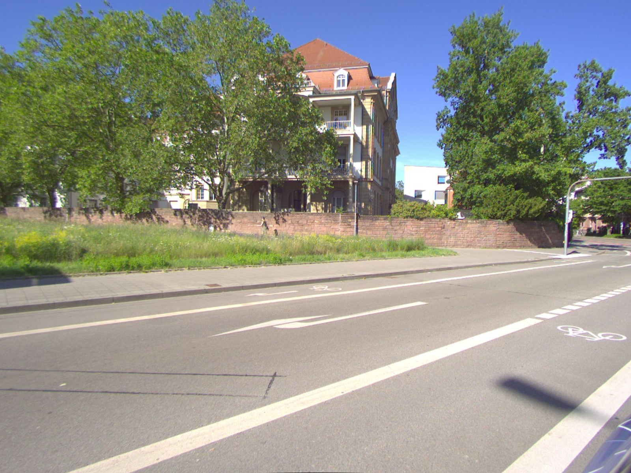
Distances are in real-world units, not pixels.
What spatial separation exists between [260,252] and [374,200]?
32.2 m

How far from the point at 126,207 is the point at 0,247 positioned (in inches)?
950

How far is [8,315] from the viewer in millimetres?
6679

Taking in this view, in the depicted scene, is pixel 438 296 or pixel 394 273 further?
pixel 394 273

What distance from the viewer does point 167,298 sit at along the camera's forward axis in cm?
851

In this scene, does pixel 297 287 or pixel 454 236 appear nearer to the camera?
pixel 297 287

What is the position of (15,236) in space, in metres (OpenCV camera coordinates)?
(-9.45, -0.01, 12.37)

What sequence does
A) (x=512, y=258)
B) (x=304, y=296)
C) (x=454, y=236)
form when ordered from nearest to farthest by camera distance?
1. (x=304, y=296)
2. (x=512, y=258)
3. (x=454, y=236)

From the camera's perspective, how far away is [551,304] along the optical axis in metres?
8.30

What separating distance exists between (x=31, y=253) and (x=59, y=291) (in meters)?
3.80

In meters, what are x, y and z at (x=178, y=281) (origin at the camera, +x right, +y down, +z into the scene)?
(-3.45, 1.08, 9.88)

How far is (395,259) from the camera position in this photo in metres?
17.5

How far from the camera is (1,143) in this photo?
35840 mm

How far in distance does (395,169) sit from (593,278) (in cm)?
5386

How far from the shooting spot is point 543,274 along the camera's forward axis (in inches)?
565

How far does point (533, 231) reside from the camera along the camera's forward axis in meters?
33.7

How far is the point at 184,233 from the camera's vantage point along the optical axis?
1968cm

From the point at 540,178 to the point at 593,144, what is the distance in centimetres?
475

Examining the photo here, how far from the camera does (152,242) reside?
47.4ft

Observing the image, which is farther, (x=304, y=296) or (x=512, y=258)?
(x=512, y=258)

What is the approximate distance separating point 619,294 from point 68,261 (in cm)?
1463

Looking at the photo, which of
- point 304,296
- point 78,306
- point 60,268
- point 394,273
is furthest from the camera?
point 394,273

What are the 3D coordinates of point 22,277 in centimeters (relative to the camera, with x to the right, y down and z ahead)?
(-699, 94, 938)
